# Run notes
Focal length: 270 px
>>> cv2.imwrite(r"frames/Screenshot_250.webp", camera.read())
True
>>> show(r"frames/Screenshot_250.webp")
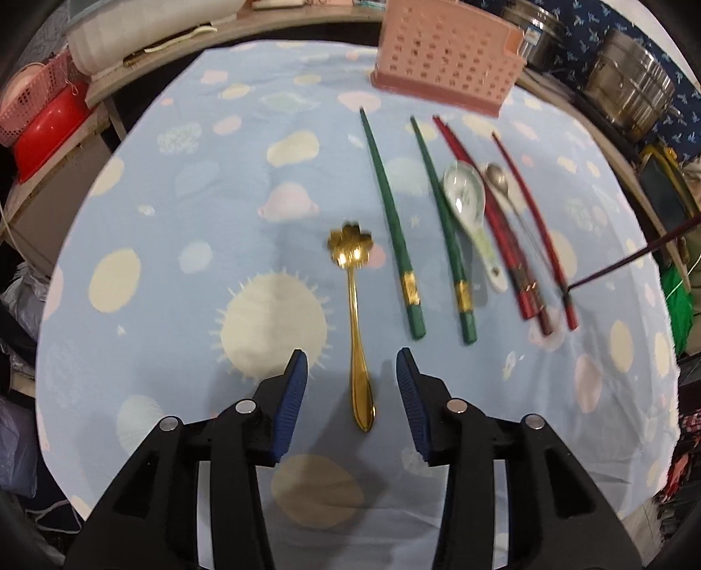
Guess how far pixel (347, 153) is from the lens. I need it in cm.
20.9
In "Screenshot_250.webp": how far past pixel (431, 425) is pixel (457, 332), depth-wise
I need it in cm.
8.5
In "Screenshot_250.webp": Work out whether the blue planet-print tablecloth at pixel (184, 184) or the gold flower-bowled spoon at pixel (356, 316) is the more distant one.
blue planet-print tablecloth
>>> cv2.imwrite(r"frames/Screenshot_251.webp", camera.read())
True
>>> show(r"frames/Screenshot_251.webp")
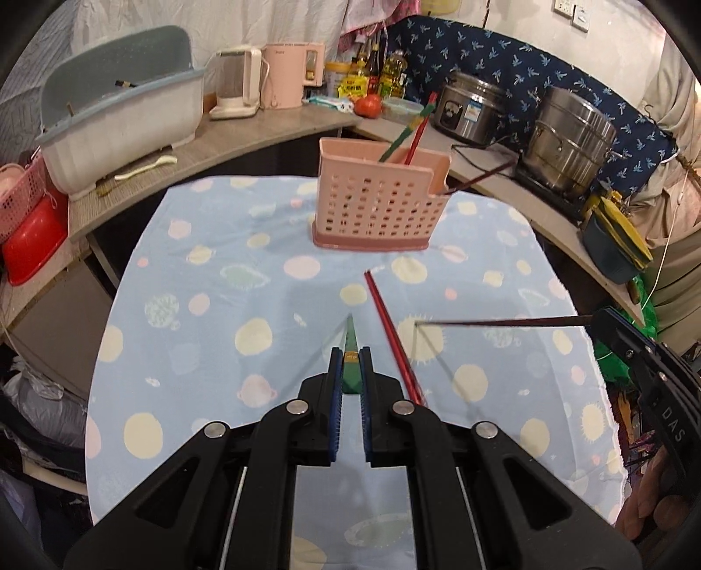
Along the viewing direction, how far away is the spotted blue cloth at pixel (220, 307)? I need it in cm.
30.1
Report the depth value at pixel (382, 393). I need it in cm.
8.1
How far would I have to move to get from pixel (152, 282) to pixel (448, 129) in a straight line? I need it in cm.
98.0
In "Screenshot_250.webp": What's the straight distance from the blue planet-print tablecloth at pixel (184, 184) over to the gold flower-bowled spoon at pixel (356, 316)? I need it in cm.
17.5
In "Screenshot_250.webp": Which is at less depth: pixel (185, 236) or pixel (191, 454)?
pixel (191, 454)
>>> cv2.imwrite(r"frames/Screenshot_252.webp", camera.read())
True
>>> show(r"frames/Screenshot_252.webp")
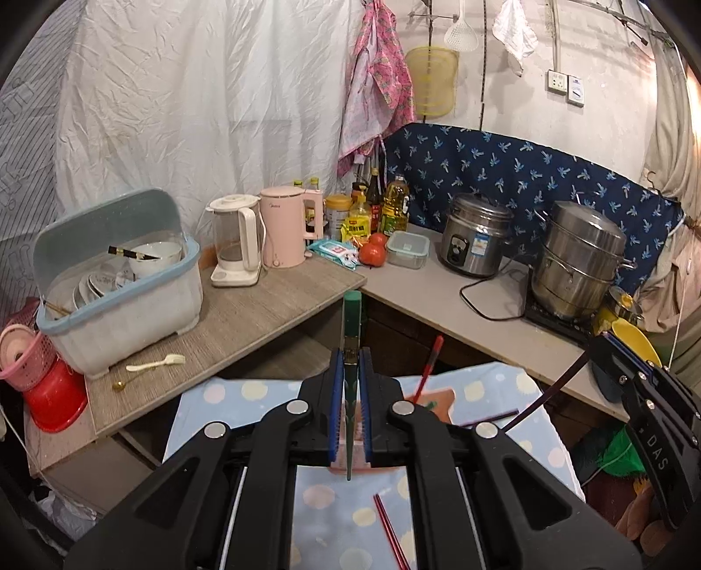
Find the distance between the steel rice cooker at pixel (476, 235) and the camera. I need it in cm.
80.9
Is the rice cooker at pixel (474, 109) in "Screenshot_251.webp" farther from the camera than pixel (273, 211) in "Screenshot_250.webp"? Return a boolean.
True
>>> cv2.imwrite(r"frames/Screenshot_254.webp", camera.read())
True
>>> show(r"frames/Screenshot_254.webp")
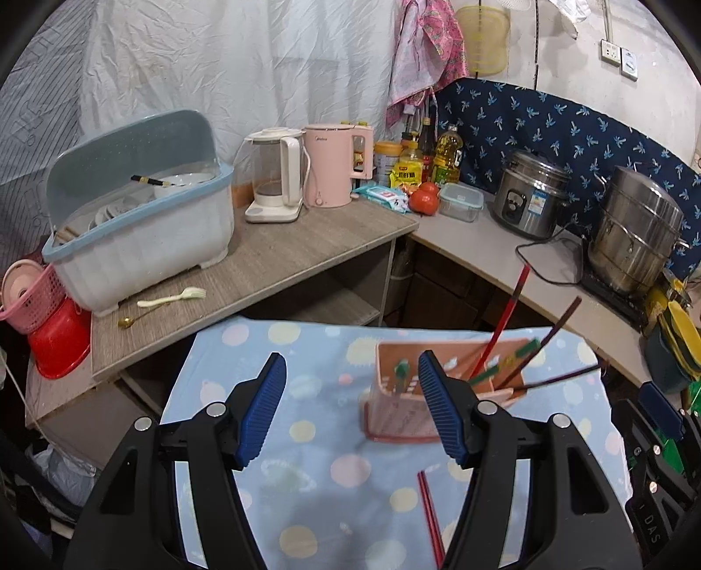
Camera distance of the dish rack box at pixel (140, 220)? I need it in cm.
32.4
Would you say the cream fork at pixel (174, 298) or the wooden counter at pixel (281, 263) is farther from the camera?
wooden counter
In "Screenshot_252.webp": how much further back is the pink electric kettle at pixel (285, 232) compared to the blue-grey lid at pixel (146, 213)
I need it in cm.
28.9
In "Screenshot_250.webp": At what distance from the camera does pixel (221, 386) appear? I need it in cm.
12.7
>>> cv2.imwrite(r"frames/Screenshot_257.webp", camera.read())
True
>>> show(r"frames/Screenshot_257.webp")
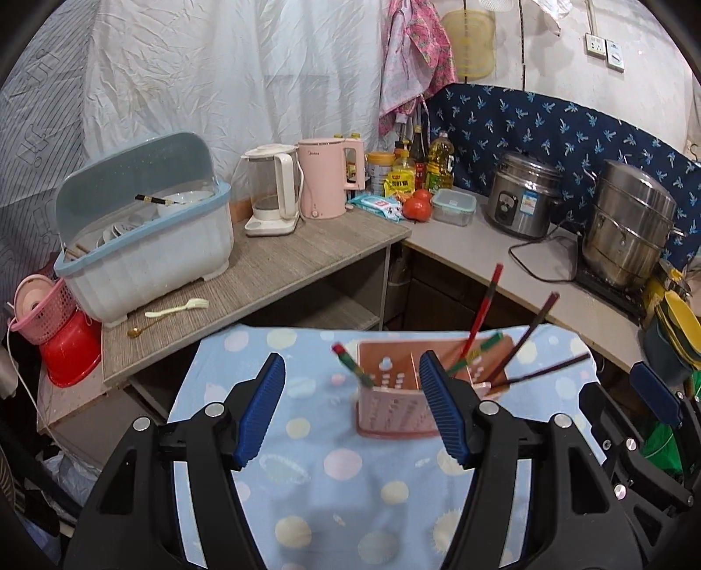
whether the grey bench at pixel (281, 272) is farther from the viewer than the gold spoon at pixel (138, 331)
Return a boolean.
True
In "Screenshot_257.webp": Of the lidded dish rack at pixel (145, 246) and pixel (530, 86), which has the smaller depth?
lidded dish rack at pixel (145, 246)
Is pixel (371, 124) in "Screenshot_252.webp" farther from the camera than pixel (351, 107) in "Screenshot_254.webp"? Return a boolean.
True
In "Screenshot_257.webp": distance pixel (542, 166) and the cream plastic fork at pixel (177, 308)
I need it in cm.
101.9
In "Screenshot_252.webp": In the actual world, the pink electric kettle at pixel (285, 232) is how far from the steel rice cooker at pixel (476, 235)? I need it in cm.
60.4
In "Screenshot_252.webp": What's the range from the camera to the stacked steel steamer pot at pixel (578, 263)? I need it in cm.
53.6
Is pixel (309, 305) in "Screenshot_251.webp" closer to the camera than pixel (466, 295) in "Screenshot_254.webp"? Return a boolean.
True
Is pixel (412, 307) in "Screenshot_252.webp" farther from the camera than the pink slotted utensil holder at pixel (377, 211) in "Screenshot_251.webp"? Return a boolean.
True
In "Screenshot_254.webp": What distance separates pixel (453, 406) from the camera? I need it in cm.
7.9
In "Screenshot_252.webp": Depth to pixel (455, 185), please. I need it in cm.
108.2
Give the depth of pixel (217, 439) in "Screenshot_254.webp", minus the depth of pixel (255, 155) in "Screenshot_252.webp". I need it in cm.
-72.1
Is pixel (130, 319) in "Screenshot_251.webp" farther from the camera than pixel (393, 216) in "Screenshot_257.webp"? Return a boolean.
False
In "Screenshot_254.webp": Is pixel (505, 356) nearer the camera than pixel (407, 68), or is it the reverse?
pixel (505, 356)
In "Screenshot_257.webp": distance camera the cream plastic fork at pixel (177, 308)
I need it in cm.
44.5
